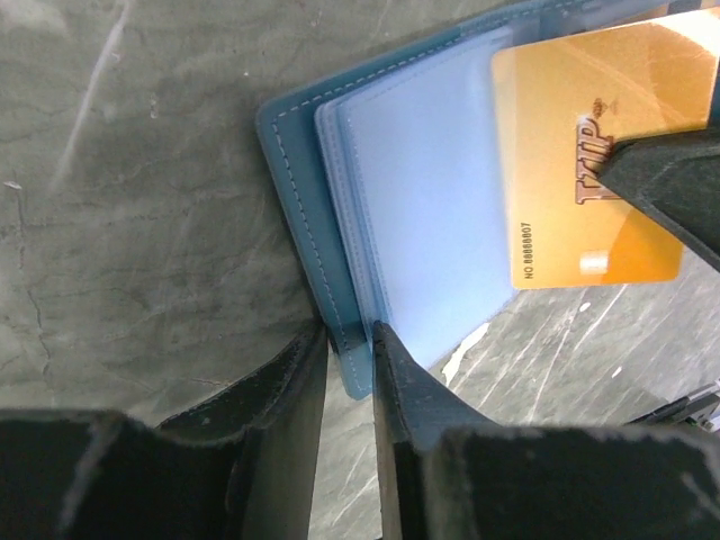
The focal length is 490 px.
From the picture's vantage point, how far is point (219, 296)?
0.416 feet

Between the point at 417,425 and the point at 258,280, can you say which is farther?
the point at 258,280

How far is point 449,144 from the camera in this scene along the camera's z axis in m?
0.14

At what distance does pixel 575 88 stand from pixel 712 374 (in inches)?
19.30

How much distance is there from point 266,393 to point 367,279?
0.06 m

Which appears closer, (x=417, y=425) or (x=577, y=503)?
(x=577, y=503)

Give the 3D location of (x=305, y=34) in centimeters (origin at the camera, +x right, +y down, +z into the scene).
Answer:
(-1.2, -5.1, 10.5)

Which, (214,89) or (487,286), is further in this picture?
(487,286)

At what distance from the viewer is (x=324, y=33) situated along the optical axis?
10.7 centimetres

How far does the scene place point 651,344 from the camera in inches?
13.01

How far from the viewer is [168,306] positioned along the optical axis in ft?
0.40

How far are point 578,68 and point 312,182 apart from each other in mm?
79

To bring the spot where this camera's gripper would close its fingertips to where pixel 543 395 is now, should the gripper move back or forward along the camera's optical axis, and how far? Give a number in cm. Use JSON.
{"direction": "forward", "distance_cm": 12.4}

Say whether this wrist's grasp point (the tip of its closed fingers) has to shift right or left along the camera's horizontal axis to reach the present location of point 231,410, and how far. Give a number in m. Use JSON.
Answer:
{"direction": "left", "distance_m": 0.017}

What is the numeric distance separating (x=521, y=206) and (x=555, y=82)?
39mm

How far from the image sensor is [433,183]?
13.8cm

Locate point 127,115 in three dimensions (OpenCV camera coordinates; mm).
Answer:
(-45, -30, 95)

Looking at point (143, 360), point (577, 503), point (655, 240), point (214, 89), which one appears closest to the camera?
point (577, 503)

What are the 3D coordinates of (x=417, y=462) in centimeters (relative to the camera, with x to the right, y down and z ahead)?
(0.5, 1.7, 4.2)

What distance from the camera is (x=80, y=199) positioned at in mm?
98

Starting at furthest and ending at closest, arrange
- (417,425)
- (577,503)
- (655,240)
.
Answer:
(655,240) → (417,425) → (577,503)

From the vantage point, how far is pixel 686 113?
13.0cm

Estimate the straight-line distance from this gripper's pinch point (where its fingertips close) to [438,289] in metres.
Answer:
0.03

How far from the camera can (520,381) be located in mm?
248

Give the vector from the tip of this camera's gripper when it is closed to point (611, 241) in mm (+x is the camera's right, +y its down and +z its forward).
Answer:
(86, -28, 7)

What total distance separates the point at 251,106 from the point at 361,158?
30mm

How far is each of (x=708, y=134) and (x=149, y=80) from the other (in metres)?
0.14
